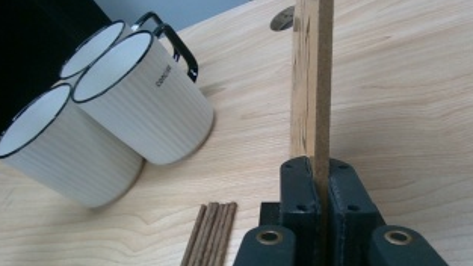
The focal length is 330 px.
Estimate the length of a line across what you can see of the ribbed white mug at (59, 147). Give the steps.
Physical size ≈ 12.2 cm
Edges: (22, 110), (112, 200)
Size in the image = √((112 − 22)² + (200 − 110)²) = 127 px
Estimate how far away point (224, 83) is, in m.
0.367
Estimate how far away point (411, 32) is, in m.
0.280
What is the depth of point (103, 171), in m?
0.302
